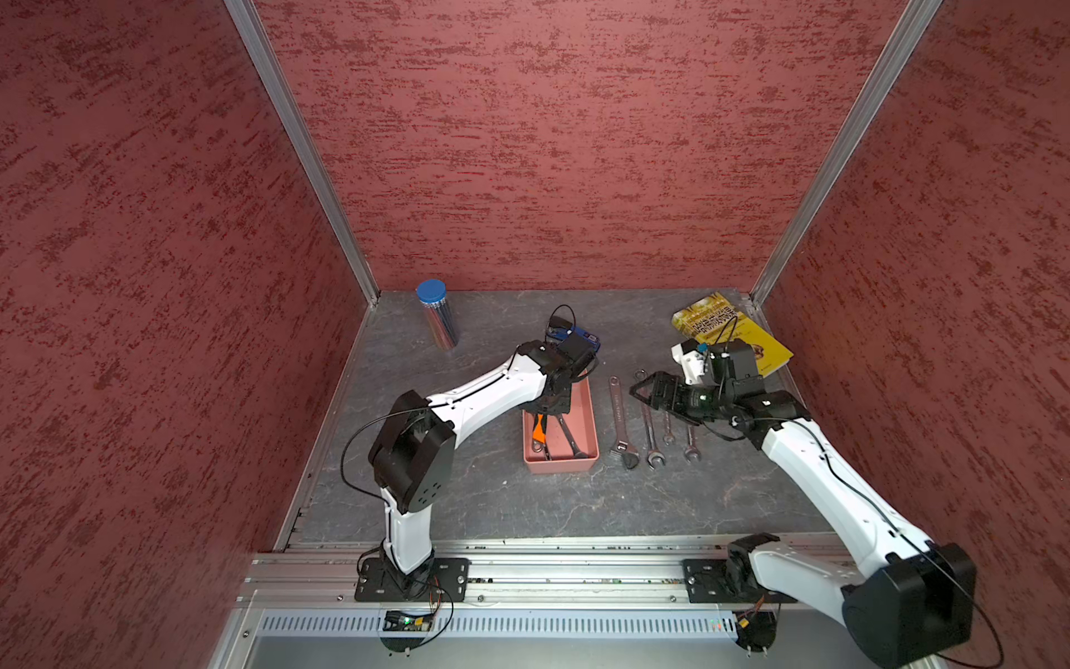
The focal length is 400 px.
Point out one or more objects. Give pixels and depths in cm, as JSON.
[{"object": "long silver combination wrench", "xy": [623, 443], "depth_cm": 92.7}, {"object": "aluminium front rail frame", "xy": [590, 606], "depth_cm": 73.5}, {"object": "blue capped clear tube", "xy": [431, 293], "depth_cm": 95.4}]
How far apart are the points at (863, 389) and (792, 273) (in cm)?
38.1
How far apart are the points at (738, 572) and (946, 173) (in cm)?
75.7
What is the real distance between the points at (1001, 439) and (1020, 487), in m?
0.067
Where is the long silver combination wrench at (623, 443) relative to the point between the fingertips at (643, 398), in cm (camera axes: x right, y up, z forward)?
-1.7, -12.5, 12.9
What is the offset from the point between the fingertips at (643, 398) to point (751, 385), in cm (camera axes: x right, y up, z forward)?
12.1, 5.0, -18.2
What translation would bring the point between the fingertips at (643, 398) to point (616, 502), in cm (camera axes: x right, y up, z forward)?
-4.6, -22.9, 5.4
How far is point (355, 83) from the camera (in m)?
0.815
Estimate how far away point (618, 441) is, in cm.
93.0
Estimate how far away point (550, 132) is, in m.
0.883
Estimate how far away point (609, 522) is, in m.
0.827
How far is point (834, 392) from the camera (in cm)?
94.4
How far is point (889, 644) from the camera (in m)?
0.404
